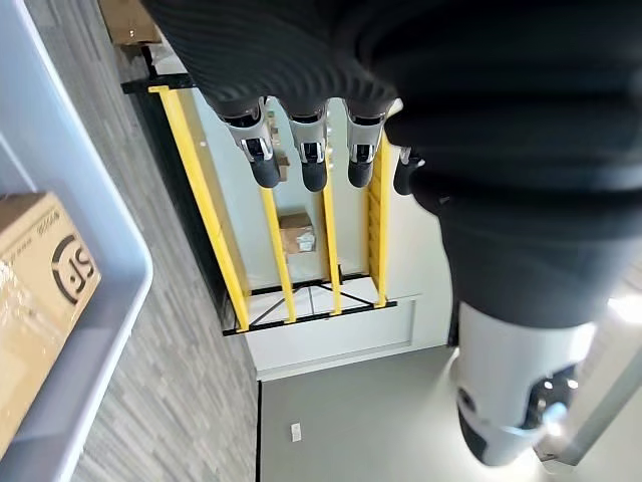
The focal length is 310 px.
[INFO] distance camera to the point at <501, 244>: 6.1 centimetres.
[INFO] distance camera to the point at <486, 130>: 5.3 centimetres.
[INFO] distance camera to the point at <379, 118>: 13.5 centimetres.
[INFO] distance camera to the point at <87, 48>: 95.3 centimetres.
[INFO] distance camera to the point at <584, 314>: 6.4 centimetres.
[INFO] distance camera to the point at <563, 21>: 4.2 centimetres.
